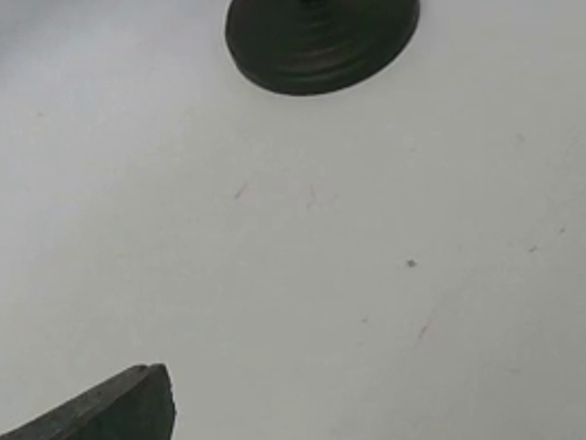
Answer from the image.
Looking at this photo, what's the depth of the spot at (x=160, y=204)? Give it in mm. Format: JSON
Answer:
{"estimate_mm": 465}
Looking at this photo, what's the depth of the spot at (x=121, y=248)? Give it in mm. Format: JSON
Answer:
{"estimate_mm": 456}
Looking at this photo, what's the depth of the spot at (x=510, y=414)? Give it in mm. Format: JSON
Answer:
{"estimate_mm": 340}
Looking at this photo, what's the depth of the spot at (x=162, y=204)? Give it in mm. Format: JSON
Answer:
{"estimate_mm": 464}
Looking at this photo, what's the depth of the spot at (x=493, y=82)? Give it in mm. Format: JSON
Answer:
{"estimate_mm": 445}
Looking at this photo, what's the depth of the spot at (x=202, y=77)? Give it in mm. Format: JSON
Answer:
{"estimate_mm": 512}
